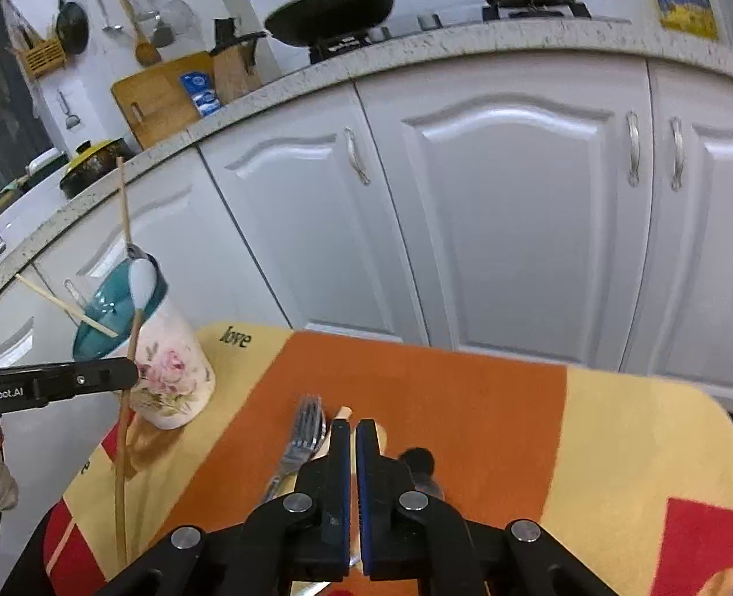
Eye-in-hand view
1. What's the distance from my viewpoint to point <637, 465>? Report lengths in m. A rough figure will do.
0.16
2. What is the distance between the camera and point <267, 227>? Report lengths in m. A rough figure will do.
0.83
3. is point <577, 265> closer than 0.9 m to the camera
Yes
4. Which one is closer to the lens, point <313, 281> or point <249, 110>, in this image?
point <249, 110>
